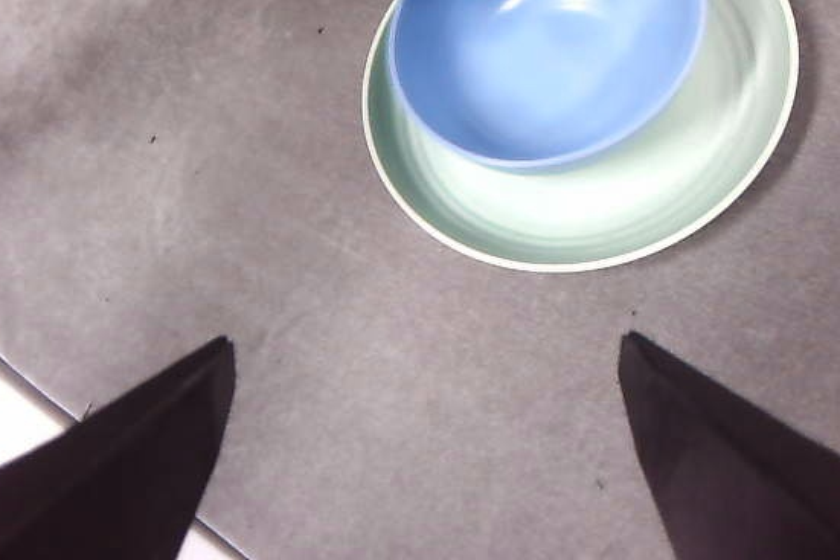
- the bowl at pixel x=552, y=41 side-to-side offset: 6.5cm right
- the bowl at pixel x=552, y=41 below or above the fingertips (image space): above
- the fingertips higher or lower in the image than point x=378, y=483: higher
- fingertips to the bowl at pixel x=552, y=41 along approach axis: 25.6cm
